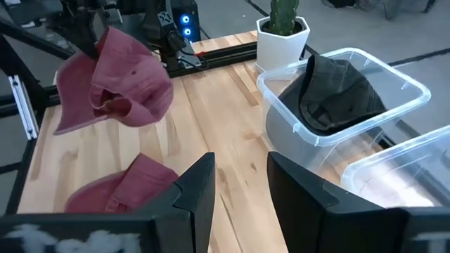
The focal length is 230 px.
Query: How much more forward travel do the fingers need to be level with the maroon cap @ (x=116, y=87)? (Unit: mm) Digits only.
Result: 290
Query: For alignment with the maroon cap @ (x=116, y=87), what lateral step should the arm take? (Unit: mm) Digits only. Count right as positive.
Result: -194
